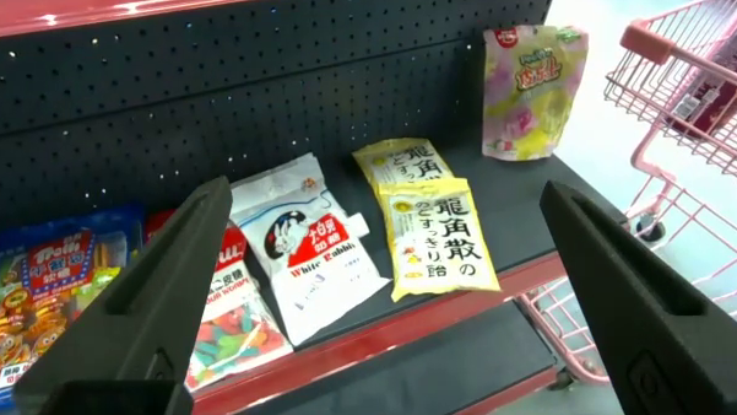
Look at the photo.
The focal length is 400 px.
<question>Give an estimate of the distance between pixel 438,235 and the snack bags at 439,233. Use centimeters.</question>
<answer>Roughly 0.3 centimeters in a straight line.</answer>
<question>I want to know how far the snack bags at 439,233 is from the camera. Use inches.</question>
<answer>Its depth is about 20.8 inches.</answer>
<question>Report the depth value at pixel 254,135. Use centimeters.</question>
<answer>I'd estimate 57.1 centimeters.</answer>
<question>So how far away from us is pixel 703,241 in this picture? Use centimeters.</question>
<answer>About 130.4 centimeters from the camera.</answer>
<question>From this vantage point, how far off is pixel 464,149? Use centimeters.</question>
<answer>68.1 centimeters from the camera.</answer>
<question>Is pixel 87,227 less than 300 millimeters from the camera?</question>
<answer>no</answer>
